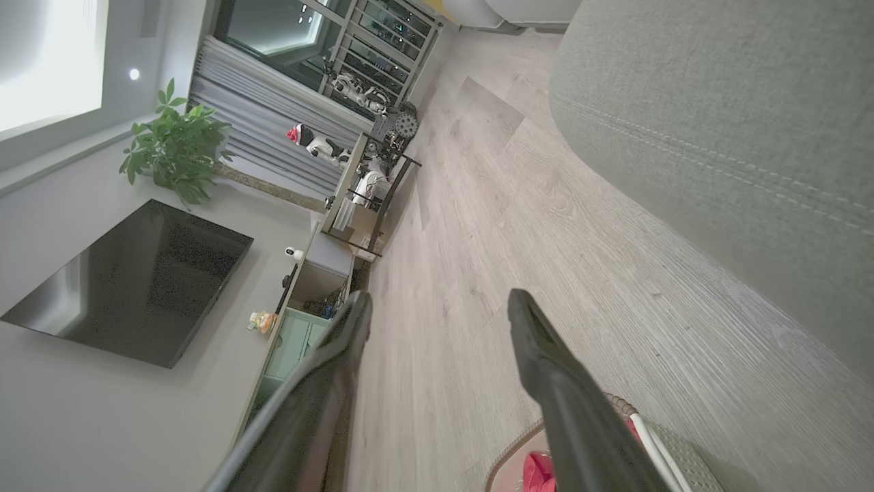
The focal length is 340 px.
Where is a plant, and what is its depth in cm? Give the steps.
Location: (171, 152)
Edge pixels: (156, 185), (203, 106)
Span in pixels = √((203 − 156)² + (185 − 106)²) = 92 px
Real span ≈ 85.6 cm
Depth = focal length × real span / span in pixels = 340 × 85.6 / 92 = 316.3 cm
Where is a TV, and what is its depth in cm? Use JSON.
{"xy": [125, 301], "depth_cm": 187.4}
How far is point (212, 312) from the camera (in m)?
2.084
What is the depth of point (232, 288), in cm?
228.3
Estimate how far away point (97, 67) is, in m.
2.672
